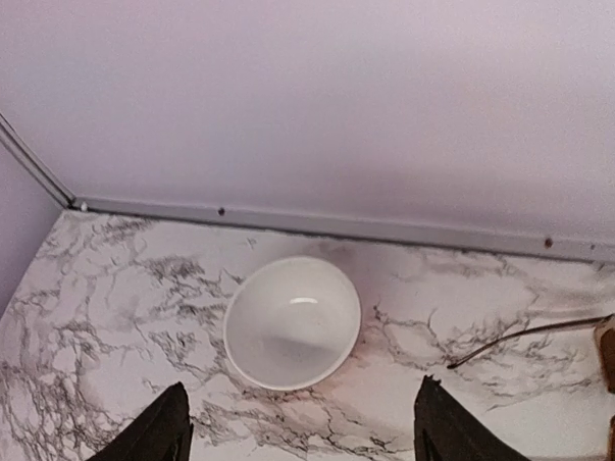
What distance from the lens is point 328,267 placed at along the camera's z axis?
0.29 metres

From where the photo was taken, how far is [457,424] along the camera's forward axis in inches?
2.68

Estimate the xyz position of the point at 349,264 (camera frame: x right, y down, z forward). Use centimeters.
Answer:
(4.3, 3.5, 35.8)

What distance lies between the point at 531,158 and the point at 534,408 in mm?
210

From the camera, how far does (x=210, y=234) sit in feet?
1.44

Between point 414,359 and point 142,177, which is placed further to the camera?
point 142,177

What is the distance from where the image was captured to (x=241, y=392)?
1.001ft

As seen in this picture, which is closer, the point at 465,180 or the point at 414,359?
the point at 414,359

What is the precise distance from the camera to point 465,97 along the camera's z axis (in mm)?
238

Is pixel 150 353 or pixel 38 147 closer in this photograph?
pixel 150 353

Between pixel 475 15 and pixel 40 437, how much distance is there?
635mm

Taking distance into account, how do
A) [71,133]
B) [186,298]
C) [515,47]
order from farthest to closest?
[71,133] > [186,298] > [515,47]

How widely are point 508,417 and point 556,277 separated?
141 millimetres

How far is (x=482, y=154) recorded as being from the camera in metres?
0.27

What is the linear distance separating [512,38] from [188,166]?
1.255 ft

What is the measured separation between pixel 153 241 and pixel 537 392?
1.596ft

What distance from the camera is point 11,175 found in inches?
20.83

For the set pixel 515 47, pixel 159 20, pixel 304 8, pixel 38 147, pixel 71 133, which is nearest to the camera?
pixel 515 47

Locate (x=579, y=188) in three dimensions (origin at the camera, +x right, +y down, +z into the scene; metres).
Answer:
(0.251, -0.038, 0.256)

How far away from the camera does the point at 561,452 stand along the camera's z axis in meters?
0.19

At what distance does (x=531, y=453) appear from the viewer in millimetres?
200

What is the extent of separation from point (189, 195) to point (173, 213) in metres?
0.04

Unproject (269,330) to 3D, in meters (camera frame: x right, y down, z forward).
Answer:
(-0.034, 0.092, 0.311)
